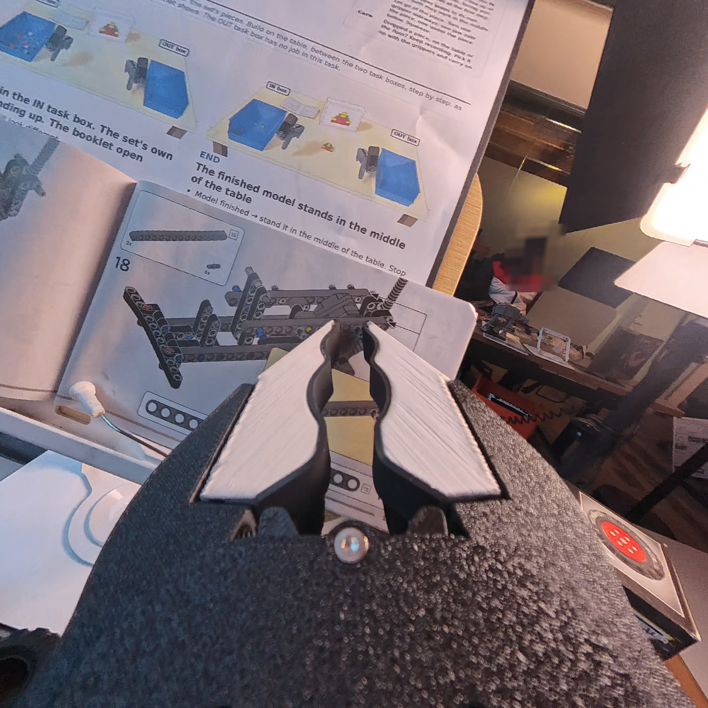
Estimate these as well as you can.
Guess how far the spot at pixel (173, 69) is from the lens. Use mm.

160 millimetres.

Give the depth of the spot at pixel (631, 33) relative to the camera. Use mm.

177 millimetres.

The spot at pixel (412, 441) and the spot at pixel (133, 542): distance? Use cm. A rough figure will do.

6 centimetres.

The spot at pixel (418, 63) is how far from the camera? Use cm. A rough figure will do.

17 centimetres.

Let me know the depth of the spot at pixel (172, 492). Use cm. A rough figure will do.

6 centimetres.

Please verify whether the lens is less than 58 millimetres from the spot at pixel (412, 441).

No.

